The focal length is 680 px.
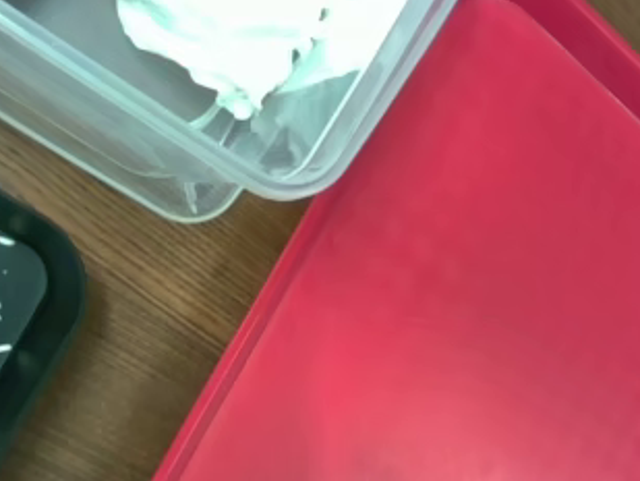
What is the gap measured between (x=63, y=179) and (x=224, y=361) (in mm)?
95

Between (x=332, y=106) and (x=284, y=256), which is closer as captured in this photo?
(x=332, y=106)

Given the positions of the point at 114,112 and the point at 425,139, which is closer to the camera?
the point at 114,112

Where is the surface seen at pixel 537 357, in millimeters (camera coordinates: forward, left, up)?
(343, -106, -58)

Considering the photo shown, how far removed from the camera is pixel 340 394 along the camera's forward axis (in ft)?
0.972

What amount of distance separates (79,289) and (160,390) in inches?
2.34

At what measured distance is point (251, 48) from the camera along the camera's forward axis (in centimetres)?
23.4

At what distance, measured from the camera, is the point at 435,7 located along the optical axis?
194 millimetres

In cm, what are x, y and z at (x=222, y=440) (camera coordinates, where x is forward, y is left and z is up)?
(27.2, 4.1, -8.3)

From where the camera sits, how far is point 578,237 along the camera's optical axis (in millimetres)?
354

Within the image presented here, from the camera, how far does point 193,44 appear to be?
23.7 cm

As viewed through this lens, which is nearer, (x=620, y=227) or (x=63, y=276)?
(x=63, y=276)

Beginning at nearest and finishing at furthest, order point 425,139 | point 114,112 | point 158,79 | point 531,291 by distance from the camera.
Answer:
point 114,112 < point 158,79 < point 425,139 < point 531,291

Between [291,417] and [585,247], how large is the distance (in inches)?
6.90

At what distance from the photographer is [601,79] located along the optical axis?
35.7cm

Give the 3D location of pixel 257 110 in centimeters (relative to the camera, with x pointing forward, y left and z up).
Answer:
(25.4, 2.4, 4.8)

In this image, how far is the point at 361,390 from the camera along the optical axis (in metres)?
0.301

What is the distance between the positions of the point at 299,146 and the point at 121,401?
0.130m

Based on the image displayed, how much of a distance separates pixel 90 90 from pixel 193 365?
143 millimetres

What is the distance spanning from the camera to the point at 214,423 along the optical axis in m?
0.271

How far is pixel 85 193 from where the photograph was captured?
251 mm

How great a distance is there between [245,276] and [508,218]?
0.134 meters

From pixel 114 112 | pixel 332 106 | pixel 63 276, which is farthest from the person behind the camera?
pixel 63 276
